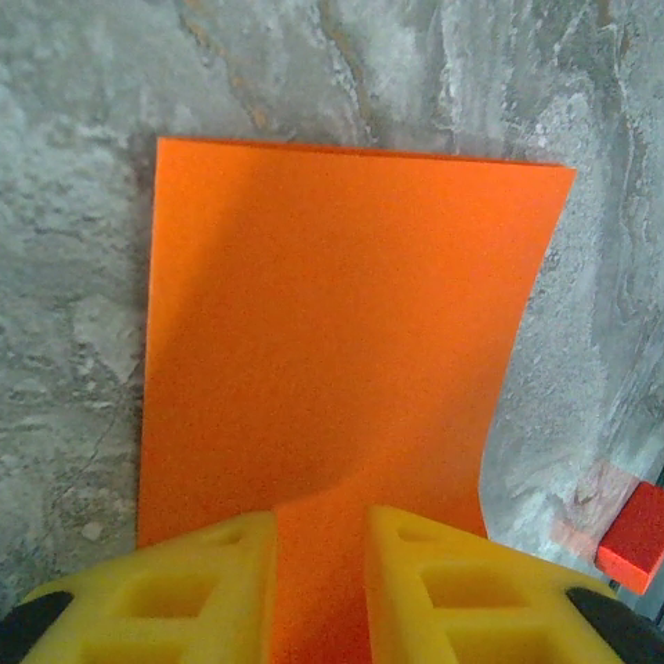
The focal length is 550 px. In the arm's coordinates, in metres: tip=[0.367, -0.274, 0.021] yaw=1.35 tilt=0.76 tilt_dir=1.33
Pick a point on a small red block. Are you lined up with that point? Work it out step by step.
Small red block: at (643, 537)
Where the gripper would land if it went straight down: (296, 522)
Offset right in the picture ≈ 0.266 m
Offset up in the picture ≈ -0.186 m
Picture right, in the arm's axes = (cos(yaw), sin(yaw)) = (cos(1.35), sin(1.35)) = (0.219, 0.976)
Picture up, in the arm's axes = (-sin(yaw), cos(yaw)) = (-0.976, 0.219)
Move = offset right × picture right + offset up × picture up = 0.266 × (0.219, 0.976) + (-0.186) × (-0.976, 0.219) = (0.240, 0.219) m
Target = tip + move = (0.367, -0.274) + (0.240, 0.219) = (0.607, -0.055) m
Length of the move = √(0.240² + 0.219²) = 0.325 m
Lined up (within 0.02 m)? 0.325 ≥ 0.02, so no
